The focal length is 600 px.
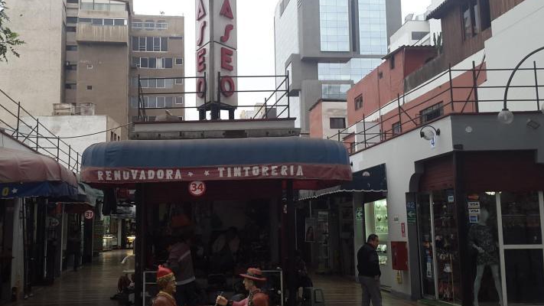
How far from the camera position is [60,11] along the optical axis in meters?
61.7

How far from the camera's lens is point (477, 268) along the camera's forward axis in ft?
44.5

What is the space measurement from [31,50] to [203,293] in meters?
54.5

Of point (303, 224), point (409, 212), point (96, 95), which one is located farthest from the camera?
point (96, 95)

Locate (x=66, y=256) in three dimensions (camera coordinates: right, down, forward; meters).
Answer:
(-8.60, 4.34, 24.66)

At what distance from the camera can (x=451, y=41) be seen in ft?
87.9

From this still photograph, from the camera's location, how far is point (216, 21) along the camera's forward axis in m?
15.2

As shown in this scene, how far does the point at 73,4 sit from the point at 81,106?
1031 inches

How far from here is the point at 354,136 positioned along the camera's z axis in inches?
1232

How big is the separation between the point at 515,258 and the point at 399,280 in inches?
143

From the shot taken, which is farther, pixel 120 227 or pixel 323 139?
pixel 120 227

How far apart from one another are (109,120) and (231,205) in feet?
98.1

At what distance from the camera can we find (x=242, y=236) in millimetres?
15728

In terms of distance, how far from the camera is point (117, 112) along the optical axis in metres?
62.2

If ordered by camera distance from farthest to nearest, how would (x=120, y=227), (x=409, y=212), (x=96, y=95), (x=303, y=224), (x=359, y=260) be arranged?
(x=96, y=95), (x=120, y=227), (x=303, y=224), (x=409, y=212), (x=359, y=260)

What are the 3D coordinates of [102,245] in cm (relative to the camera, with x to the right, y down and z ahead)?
(-1096, 598, 3841)

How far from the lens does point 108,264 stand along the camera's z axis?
28664 mm

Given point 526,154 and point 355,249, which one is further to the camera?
point 355,249

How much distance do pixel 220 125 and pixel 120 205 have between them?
6.57 meters

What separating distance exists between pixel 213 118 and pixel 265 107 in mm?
1564

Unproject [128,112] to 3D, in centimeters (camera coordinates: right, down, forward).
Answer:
(-1544, -431, 6348)

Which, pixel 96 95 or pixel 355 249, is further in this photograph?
pixel 96 95

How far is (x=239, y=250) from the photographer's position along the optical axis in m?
15.3
